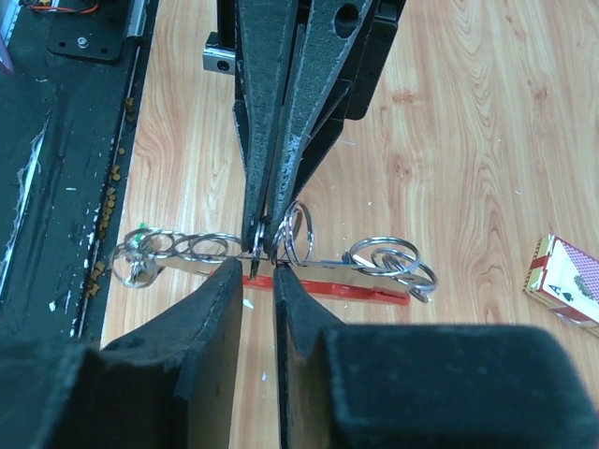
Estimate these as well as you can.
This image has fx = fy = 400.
how far between point (399, 126) and point (253, 157)
[a] 112 cm [b] 63 cm [c] 35 cm [d] 200 cm
c
Is point (399, 126) or point (253, 157) the nearer one?
[a] point (253, 157) [b] point (399, 126)
a
Say the depth of point (507, 317).
[a] 68 cm [b] 115 cm [c] 41 cm
c
Determine the additional camera distance of point (566, 25) over point (577, 289).
[a] 4 cm [b] 2 cm [c] 15 cm [d] 7 cm
c
camera to point (559, 264) distance pls
[a] 41 cm [b] 70 cm
a
How far is point (261, 416) located from point (507, 317)?
[a] 26 cm [b] 48 cm
a
Checking: how far is point (261, 416) from my camera right now?
[a] 33 cm [b] 16 cm
a
